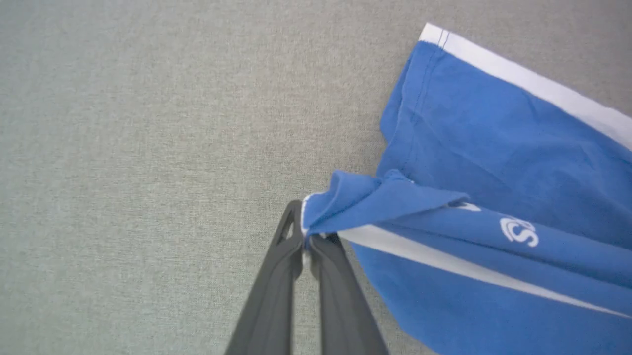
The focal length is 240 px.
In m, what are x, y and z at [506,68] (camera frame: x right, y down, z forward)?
(0.155, -0.083, 0.189)

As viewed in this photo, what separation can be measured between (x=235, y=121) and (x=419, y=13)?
0.605 ft

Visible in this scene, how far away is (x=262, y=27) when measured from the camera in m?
0.206

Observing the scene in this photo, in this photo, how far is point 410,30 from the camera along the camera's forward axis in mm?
204

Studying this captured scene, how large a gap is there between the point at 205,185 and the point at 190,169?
0.055 feet

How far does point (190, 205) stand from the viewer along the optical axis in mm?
176

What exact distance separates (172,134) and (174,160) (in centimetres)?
2.1

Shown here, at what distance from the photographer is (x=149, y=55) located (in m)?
0.204

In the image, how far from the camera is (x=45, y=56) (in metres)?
0.217

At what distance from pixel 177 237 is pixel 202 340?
7.5cm

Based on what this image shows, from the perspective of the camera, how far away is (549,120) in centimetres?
17.8

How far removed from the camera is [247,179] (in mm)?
177

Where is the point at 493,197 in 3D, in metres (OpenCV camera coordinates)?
(0.124, 0.018, 0.165)

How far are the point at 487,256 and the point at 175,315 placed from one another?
195 millimetres

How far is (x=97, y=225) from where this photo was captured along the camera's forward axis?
0.586 ft

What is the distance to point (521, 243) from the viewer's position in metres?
0.091

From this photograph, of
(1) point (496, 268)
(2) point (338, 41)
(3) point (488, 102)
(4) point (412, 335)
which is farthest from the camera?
(2) point (338, 41)

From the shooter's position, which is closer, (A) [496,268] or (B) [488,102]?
(A) [496,268]

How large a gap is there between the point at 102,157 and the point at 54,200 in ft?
0.177

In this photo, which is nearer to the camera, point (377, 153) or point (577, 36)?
point (377, 153)

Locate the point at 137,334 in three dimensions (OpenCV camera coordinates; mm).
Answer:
(-127, 118, 169)

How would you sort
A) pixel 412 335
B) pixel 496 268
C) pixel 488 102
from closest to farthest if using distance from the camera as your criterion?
pixel 496 268
pixel 412 335
pixel 488 102
